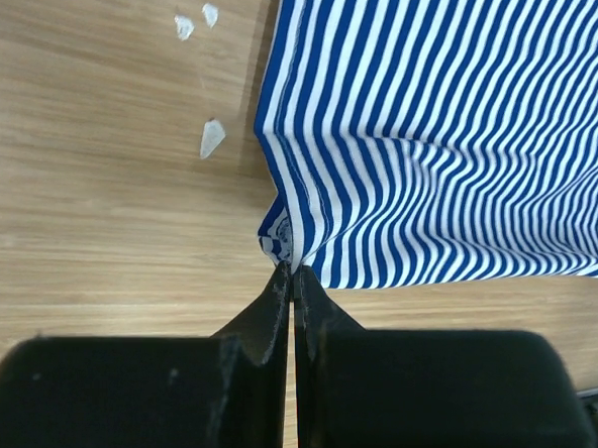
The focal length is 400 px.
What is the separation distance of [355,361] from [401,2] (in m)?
0.17

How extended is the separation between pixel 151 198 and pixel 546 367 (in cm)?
15.5

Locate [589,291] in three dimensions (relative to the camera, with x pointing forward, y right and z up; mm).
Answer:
(358, 267, -62)

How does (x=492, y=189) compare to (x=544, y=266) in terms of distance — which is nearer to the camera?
(x=492, y=189)

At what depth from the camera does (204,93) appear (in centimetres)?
15.1

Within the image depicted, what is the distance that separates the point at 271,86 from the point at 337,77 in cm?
3.0

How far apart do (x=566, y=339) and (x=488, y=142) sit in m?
0.29

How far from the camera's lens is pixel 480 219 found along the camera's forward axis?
0.795 ft

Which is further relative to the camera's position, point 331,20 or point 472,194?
point 472,194

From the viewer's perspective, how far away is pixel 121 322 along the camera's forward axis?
18.6 centimetres

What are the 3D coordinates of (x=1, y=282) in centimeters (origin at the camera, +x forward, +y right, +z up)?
(15.6, -11.8, -2.3)

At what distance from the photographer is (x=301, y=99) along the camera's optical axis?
6.57 inches

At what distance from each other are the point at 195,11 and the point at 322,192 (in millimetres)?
84

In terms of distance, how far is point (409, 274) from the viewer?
8.74 inches

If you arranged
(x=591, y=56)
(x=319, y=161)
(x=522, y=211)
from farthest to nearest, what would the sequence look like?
1. (x=522, y=211)
2. (x=591, y=56)
3. (x=319, y=161)

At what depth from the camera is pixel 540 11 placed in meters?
0.19

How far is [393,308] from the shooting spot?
0.849 feet

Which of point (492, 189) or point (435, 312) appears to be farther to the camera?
point (435, 312)

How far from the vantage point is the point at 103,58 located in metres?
0.13

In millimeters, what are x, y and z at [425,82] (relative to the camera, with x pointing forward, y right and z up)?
(184, 59, 67)

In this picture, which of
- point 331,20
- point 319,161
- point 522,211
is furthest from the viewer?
point 522,211

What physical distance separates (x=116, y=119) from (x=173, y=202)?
0.130 feet

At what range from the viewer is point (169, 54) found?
0.14 meters
